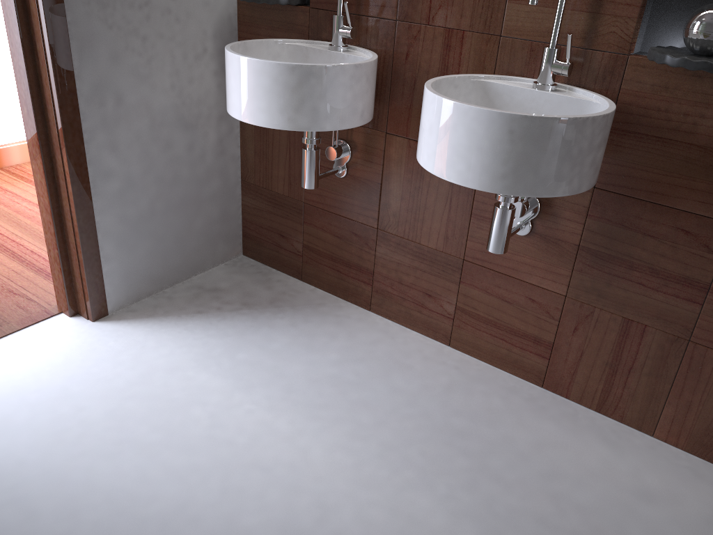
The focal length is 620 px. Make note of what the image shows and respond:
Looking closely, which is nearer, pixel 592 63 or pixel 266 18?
pixel 592 63

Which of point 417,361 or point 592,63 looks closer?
point 592,63

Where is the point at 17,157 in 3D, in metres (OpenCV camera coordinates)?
(-1.75, -0.57, 3.18)

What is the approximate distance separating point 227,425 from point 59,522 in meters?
0.44

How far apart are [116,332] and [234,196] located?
0.67 metres

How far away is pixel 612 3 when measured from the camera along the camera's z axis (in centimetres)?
138

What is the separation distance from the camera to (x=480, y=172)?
4.15ft

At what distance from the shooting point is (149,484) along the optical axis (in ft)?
4.69

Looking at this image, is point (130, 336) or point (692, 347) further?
point (130, 336)

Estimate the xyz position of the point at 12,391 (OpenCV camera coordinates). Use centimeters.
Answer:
(-93, 34, 168)

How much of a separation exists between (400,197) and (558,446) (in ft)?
2.77

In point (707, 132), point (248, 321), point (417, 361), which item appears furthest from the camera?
point (248, 321)

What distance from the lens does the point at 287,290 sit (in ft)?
7.40

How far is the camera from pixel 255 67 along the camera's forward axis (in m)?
1.53

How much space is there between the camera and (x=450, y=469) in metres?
1.53

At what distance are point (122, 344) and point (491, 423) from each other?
1123 mm

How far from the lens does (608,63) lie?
4.69 feet

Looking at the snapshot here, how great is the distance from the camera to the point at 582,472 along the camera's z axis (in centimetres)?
155

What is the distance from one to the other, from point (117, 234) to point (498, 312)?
1.21m

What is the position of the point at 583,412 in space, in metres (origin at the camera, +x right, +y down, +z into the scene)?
(0.64, 0.41, 1.76)

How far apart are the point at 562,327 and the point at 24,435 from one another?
1440mm

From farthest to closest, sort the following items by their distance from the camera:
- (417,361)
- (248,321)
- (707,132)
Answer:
(248,321), (417,361), (707,132)

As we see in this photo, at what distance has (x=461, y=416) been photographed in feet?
5.60
